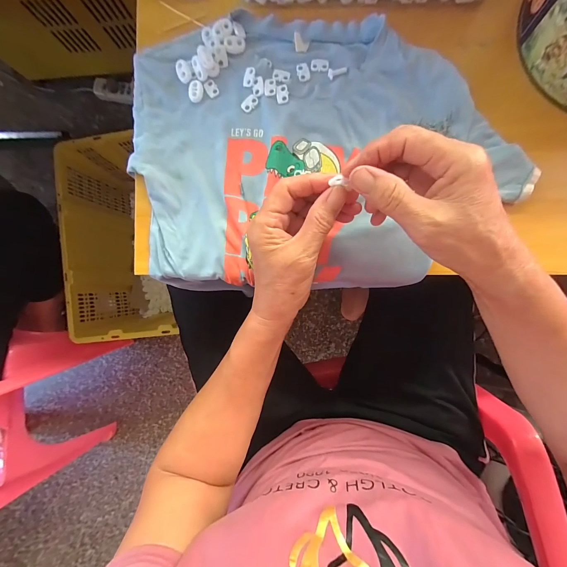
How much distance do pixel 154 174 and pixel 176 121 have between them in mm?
64

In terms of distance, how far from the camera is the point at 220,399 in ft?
0.882

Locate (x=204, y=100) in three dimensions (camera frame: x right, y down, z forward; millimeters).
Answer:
(-87, -200, 291)

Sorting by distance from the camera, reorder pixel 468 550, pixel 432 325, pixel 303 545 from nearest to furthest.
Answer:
pixel 468 550 < pixel 303 545 < pixel 432 325

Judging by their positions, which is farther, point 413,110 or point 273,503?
point 413,110

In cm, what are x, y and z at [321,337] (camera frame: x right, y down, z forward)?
(11.5, 16.3, 80.8)

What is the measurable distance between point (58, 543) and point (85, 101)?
1.423 meters

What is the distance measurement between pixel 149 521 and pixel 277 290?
237 millimetres

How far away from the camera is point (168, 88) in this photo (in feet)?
0.958

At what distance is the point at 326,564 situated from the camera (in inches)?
7.13

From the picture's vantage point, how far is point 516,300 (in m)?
0.189

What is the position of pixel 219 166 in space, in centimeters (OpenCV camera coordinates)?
(-6.9, -12.7, 28.8)

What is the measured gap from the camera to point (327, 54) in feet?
0.915

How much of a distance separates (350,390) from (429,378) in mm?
124

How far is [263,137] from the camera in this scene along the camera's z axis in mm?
285

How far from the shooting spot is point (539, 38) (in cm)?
24.1

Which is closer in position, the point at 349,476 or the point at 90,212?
the point at 349,476

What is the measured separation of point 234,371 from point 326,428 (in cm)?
17.7

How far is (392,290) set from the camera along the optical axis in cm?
40.7

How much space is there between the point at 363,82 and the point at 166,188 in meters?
0.233

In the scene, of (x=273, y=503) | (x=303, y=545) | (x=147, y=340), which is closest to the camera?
(x=303, y=545)

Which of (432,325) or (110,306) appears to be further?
(110,306)

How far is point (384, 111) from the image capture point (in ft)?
0.884
